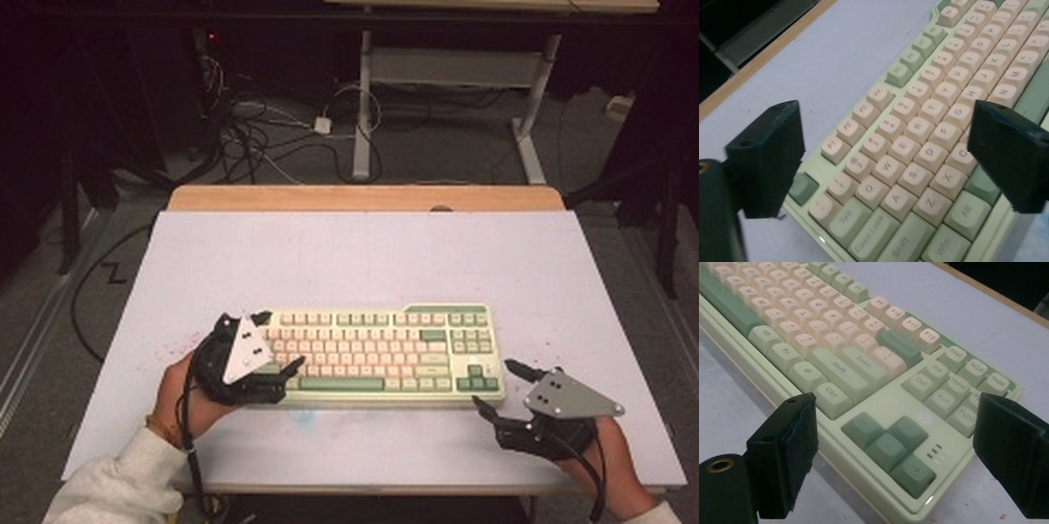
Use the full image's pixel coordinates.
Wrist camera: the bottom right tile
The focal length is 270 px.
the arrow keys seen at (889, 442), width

about 1.8 cm

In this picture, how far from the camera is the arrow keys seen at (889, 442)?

about 14.8 cm

